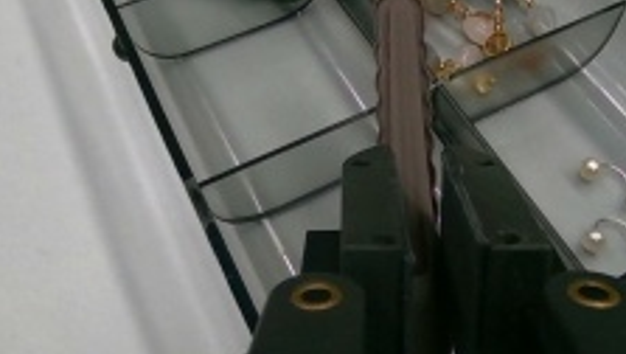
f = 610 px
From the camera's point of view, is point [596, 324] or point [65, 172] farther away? Point [65, 172], by depth.
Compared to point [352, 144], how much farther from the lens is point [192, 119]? Point [192, 119] sits 2.7 cm further back.
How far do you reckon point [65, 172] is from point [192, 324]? Around 5.5 cm, point to point.
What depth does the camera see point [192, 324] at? It's about 14.1 cm away.
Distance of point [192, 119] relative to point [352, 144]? That's roughly 5.1 cm.
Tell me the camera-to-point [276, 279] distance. 14.4 cm from the camera.
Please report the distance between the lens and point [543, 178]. Around 15.3 cm.
